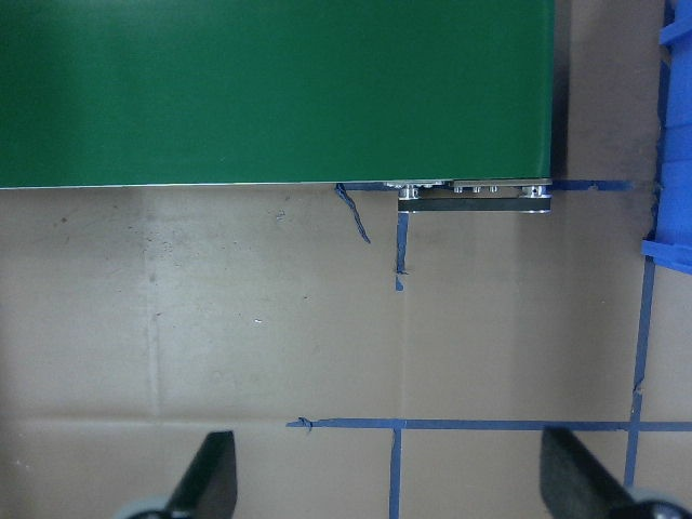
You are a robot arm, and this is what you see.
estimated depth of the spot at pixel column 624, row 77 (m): 0.46
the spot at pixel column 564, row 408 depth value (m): 0.51
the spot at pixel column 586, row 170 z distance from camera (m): 0.47
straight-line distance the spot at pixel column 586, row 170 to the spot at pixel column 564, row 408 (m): 0.24
